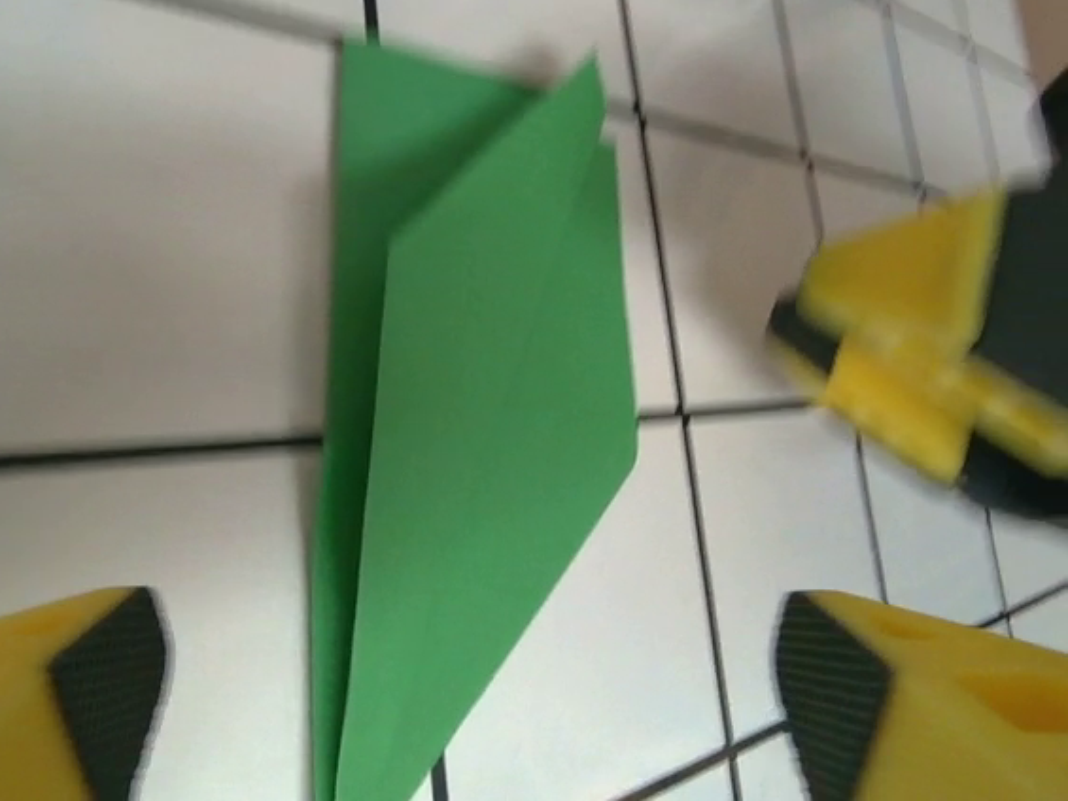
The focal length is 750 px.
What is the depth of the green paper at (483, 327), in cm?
19.6
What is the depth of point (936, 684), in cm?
6.7
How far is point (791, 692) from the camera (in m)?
0.091
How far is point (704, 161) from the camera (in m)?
0.265
